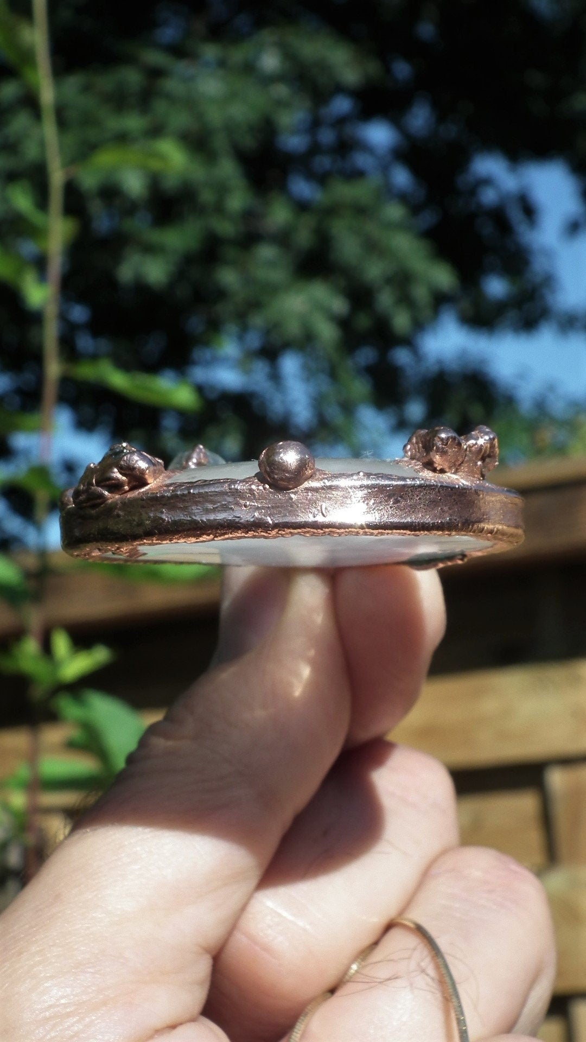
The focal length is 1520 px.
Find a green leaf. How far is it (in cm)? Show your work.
Position in the image: (138, 385)
Endpoints: (65, 366), (202, 404)
Span in the image = √((202 - 65)² + (404 - 366)²) = 142 px
Actual span ≈ 5.0 cm
Depth = focal length × actual span / span in the image = 1520 × 5.0 / 142 = 53.5 cm
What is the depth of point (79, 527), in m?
0.337
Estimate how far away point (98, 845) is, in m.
0.353
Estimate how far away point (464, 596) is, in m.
0.643
